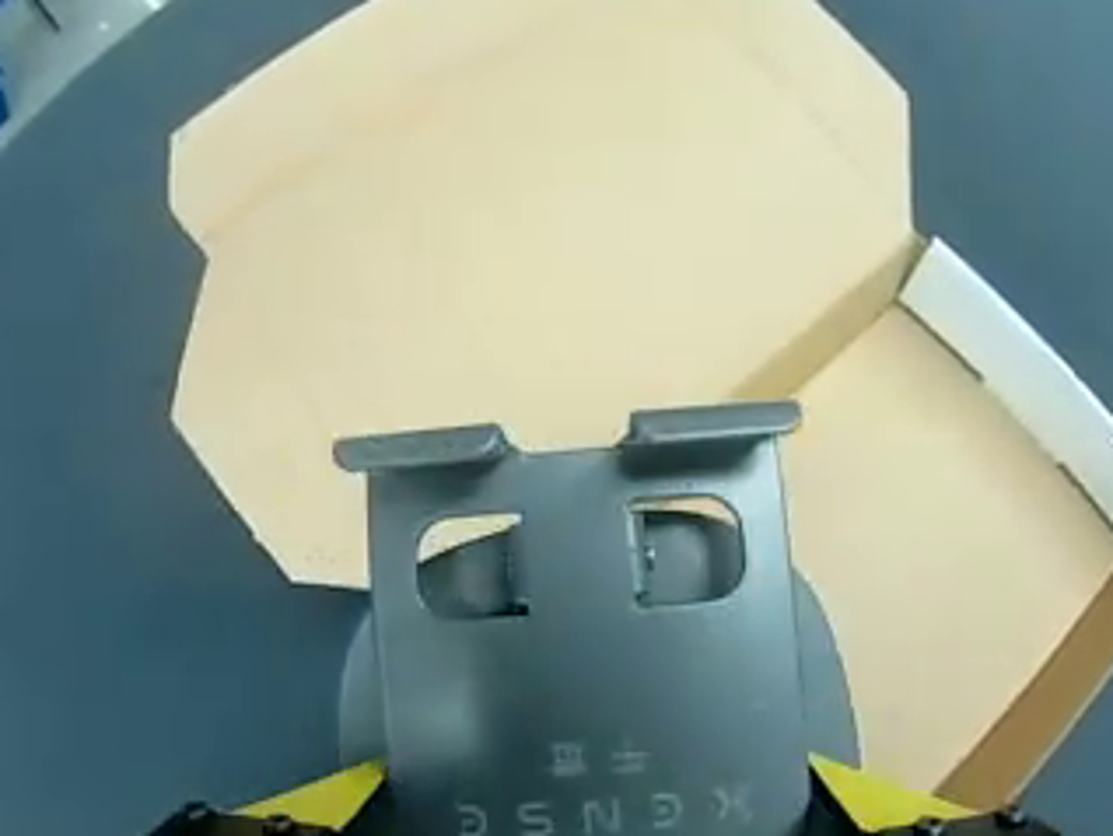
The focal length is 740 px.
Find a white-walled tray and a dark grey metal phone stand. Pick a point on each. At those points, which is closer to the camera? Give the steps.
White-walled tray: pixel (1044, 379), depth: about 22.7 cm
Dark grey metal phone stand: pixel (589, 697), depth: about 10.1 cm
Compare the depths: 10.1 < 22.7
Closer to the camera: dark grey metal phone stand
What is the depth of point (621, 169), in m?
0.216
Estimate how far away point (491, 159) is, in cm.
20.9
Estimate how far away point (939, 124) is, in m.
0.290
